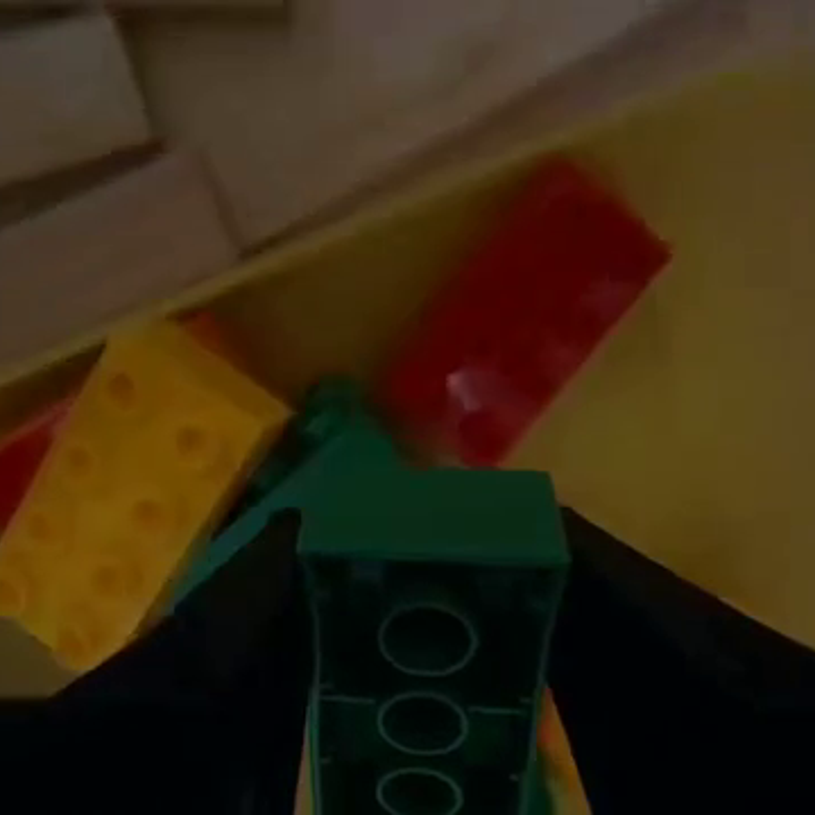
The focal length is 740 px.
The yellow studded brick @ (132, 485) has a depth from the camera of 13.6 cm.
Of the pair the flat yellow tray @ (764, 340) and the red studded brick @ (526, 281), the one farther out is the flat yellow tray.
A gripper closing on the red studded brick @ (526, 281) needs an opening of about 3.4 cm.
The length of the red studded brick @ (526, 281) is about 6.6 cm.
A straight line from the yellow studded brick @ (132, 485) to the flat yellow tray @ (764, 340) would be 15.8 cm long.
